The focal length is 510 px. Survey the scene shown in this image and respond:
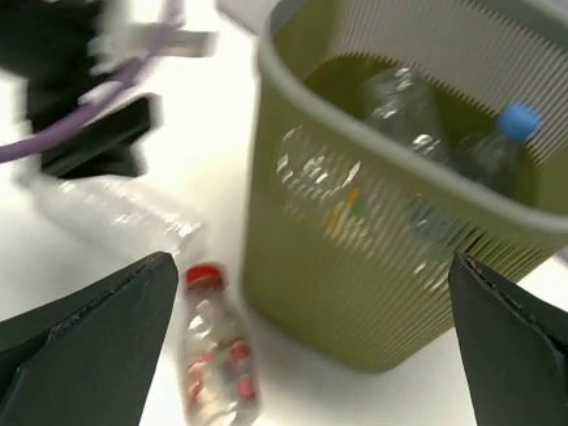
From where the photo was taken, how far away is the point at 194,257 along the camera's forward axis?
54.5 cm

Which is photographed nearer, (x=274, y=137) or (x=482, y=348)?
(x=482, y=348)

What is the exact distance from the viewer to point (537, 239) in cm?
28.3

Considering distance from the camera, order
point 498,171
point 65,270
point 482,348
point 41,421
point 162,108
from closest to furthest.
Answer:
1. point 41,421
2. point 482,348
3. point 498,171
4. point 65,270
5. point 162,108

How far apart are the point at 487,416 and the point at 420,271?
238 mm

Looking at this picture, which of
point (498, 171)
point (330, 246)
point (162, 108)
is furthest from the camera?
point (162, 108)

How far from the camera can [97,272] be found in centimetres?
51.7

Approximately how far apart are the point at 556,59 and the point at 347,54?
0.185 meters

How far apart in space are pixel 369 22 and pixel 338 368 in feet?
1.077

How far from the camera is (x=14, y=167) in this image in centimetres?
57.1

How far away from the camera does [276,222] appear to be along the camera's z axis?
0.388m

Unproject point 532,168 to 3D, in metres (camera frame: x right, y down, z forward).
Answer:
(0.229, -0.041, 0.450)

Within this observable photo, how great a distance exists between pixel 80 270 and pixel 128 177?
15.3 cm

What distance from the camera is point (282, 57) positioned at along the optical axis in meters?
0.351

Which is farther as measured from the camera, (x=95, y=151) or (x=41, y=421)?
(x=95, y=151)

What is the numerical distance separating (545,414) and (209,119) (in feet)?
2.030

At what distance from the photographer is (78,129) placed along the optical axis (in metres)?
0.330

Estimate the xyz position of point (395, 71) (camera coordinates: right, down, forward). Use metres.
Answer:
(0.106, -0.135, 0.477)

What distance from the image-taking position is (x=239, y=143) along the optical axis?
0.649 meters

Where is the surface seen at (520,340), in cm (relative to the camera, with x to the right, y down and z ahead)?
(4.5, 2.4, 9.3)

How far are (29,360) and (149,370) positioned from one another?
0.055 metres

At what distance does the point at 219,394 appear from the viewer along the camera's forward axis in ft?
1.415

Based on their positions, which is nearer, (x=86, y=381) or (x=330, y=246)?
(x=86, y=381)
